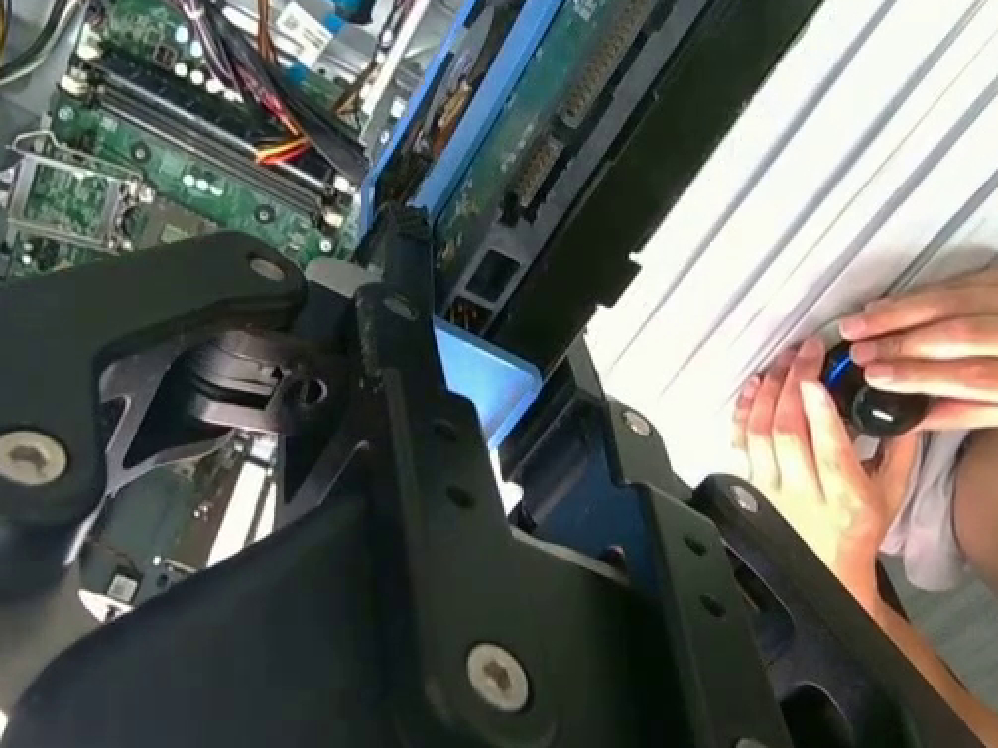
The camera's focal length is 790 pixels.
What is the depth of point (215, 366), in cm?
10.7
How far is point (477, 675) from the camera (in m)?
0.06
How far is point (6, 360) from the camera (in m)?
0.07
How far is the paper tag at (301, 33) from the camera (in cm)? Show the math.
Actual size ≈ 2.4 cm
Endpoints: (282, 13), (321, 53)
Size in pixels = √((321 − 282)² + (53 − 13)²) = 56 px
Distance = focal length × actual size ÷ size in pixels = 790 × 2.4 ÷ 56 = 33.9 cm
